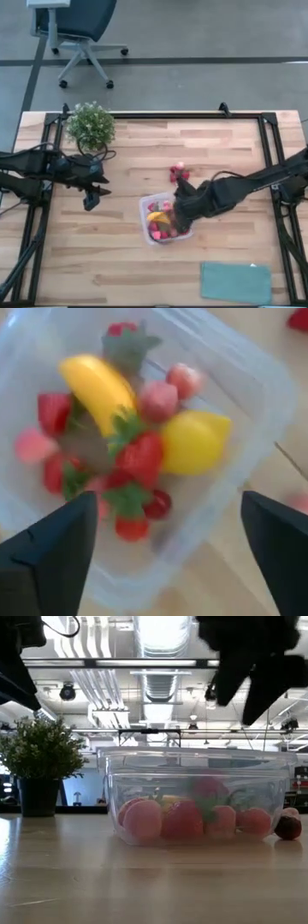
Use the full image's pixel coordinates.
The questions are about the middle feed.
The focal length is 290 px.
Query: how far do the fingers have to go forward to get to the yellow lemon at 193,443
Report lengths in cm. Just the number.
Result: 8.7
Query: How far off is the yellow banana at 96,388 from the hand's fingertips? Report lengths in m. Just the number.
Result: 0.126
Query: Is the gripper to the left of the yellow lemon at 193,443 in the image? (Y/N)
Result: Y
